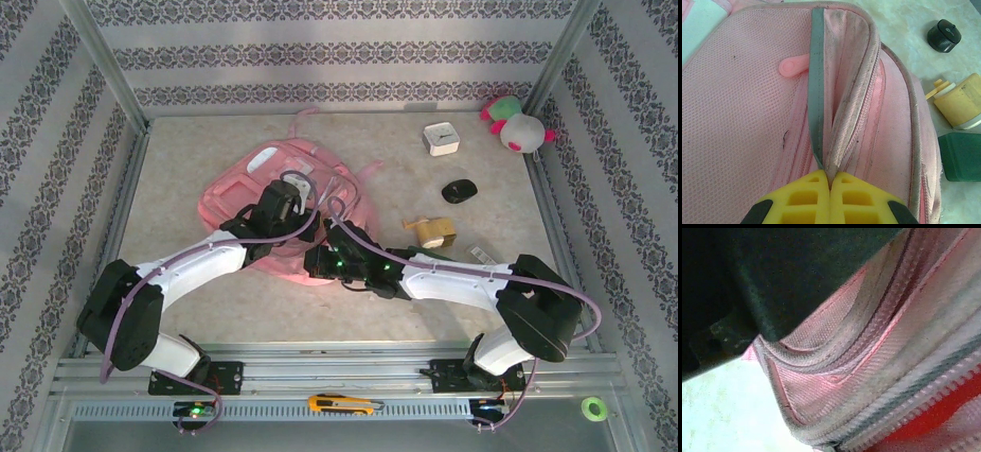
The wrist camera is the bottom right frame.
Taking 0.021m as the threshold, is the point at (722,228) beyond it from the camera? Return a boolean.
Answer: True
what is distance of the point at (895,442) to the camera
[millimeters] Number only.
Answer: 80
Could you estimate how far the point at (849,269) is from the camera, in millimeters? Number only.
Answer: 52
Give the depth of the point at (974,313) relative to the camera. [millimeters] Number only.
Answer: 63
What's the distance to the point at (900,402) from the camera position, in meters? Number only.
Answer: 0.070
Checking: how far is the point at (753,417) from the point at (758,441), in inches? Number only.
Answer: 1.0
